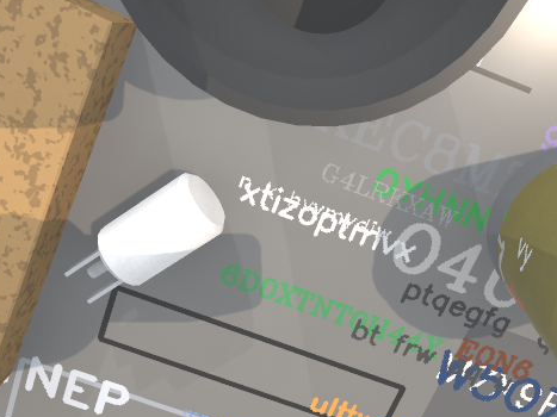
The surface at (527, 154) lies at a distance from the charger located at (155, 234) of about 135 millimeters.
Relative to the camera, the surface at (253, 392) sits at a depth of 248 millimeters.
The real-world distance between the surface at (31, 248) and the surface at (93, 147) is approximately 43 millimeters.
The distance from the camera to the charger located at (155, 234) is 199 millimeters.
The range from the camera to the surface at (31, 248) is 205 millimeters.
The surface at (253, 392) lies at a distance from the surface at (129, 199) of about 96 millimeters.
